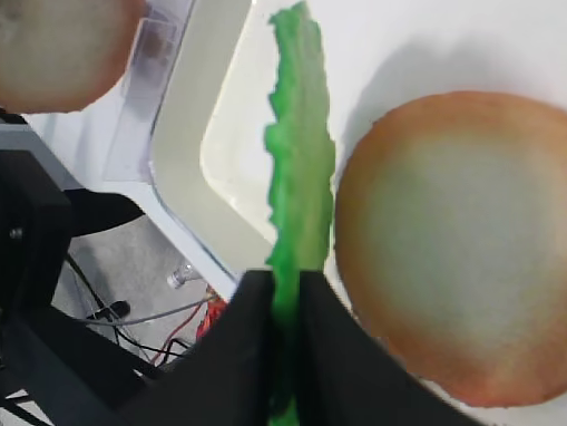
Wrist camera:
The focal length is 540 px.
Would you say pixel (41, 376) sits under 0.2m away from the camera? Reply YES or NO.
NO
I need to know: is pixel (39, 75) nearer the camera than pixel (85, 425) is? Reply YES or NO.
YES
Along the optical axis, what's the offset from pixel (218, 388) to pixel (384, 221)?
Roughly 0.120m farther from the camera.
Quick check: how far is pixel (85, 425) from pixel (41, 376)?
~0.055m
Report the depth value at pixel (209, 418).
0.065m, roughly.
